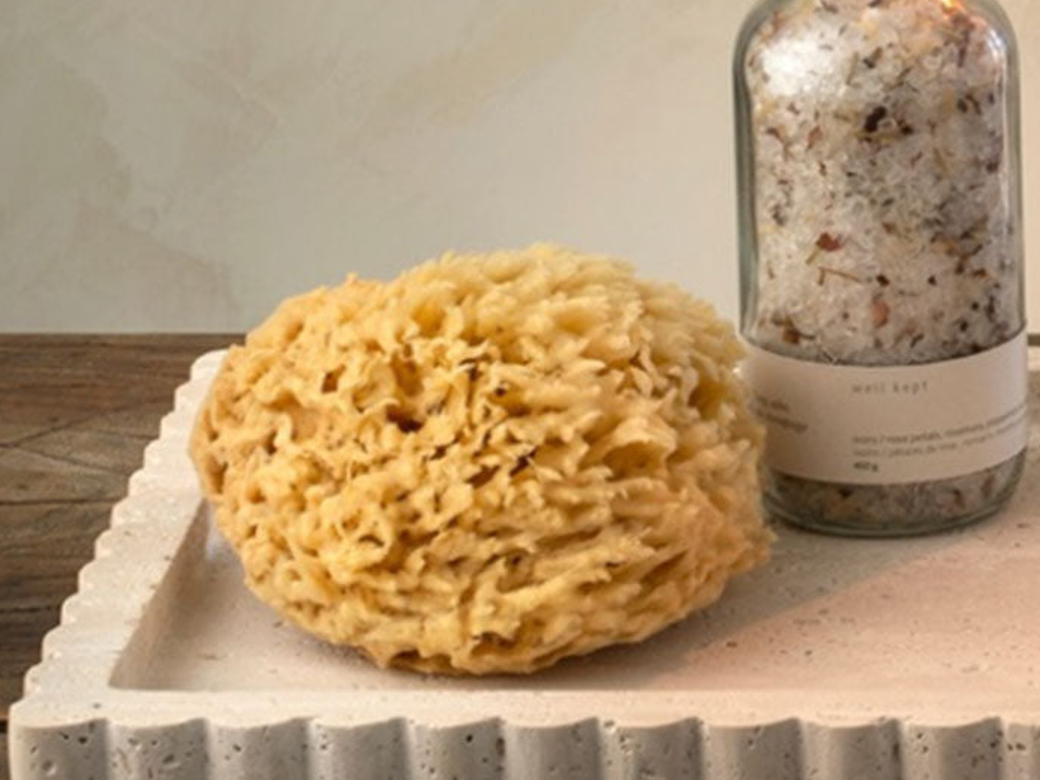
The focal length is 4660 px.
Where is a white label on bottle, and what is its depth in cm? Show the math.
Pixel: (891, 415)
Edge pixels: (760, 418), (1028, 412)
Apparent size = sqrt((1028 - 760)**2 + (418 - 412)**2) = 268 px
True size ~ 5.8 cm
Depth = focal length * true size / apparent size = 4660 * 5.8 / 268 = 100.9 cm
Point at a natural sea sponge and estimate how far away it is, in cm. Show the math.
Pixel: (487, 459)
Edge pixels: (198, 468), (755, 454)
Apparent size = sqrt((755 - 198)**2 + (468 - 454)**2) = 557 px
True size ~ 11.2 cm
Depth = focal length * true size / apparent size = 4660 * 11.2 / 557 = 93.7 cm
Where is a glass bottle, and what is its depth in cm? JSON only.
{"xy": [879, 201], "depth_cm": 99.5}
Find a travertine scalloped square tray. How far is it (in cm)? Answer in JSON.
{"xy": [721, 693], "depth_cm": 91.2}
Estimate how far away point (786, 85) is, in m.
1.000
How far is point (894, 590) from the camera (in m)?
0.975
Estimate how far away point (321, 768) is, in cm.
90.3
